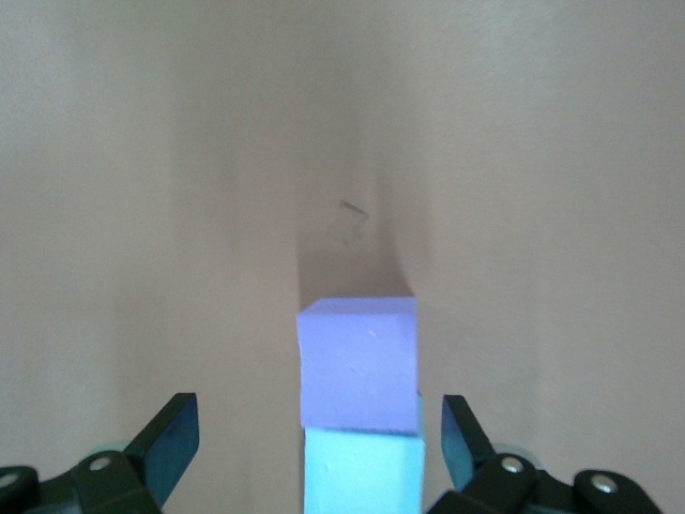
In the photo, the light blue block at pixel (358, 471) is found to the right of the gripper.
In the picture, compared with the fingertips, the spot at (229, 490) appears lower.
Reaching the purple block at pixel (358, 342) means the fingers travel 1.6 cm to the right, 1.9 cm up and 4.2 cm forward.
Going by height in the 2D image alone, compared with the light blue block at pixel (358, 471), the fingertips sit higher.
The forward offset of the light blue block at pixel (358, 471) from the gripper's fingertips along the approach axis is 4.0 cm.
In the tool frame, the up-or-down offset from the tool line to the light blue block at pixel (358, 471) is 4.7 cm down.
